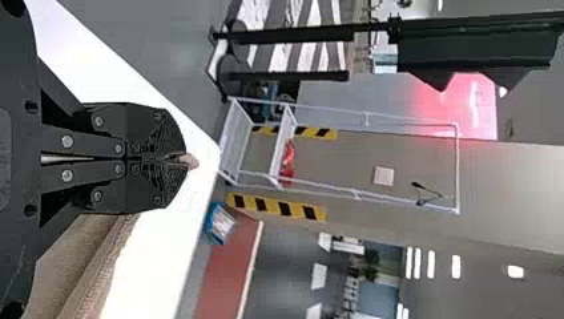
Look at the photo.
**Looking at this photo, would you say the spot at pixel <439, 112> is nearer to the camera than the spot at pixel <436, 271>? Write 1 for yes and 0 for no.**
1

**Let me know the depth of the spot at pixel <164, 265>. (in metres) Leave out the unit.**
0.48

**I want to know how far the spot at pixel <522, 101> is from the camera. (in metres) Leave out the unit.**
3.48

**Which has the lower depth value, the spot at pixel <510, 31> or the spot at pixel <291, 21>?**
spot at pixel <510, 31>

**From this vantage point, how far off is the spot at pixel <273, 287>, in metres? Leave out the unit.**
3.75

